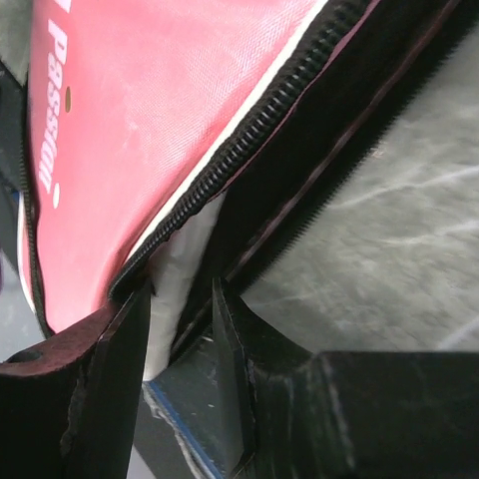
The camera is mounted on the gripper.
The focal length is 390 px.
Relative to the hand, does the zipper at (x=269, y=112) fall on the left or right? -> Right.
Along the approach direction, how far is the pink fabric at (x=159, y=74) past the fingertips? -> 23 millimetres.
